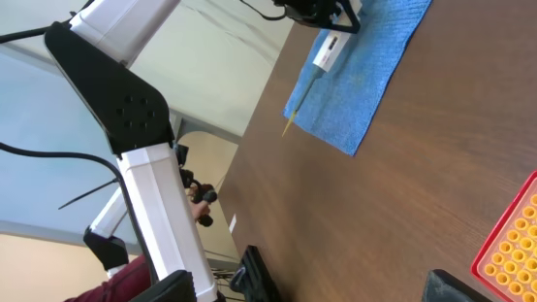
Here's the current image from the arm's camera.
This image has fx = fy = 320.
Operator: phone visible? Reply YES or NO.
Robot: NO
